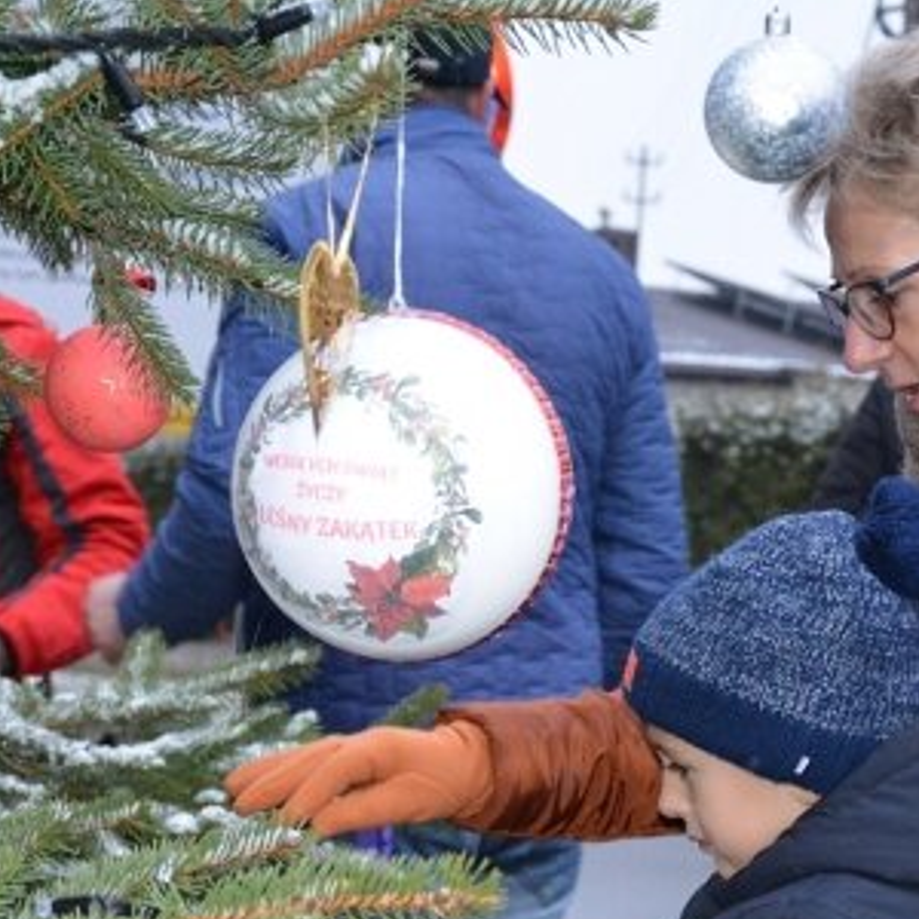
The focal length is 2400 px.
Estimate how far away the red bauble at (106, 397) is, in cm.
251.6
